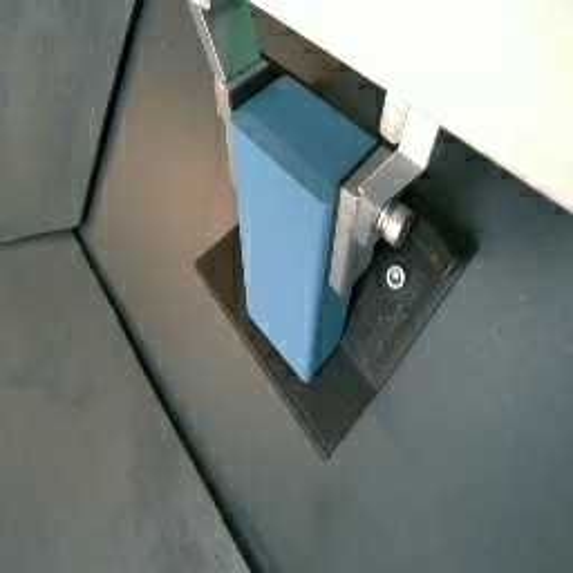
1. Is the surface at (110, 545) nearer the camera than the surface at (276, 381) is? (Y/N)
N.
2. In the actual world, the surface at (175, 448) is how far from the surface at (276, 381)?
~14 centimetres.
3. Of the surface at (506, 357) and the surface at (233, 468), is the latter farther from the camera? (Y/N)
Y.
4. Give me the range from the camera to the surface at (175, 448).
~29 centimetres.
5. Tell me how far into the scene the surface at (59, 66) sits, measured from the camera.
~30 centimetres.
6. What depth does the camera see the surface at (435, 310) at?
~18 centimetres.
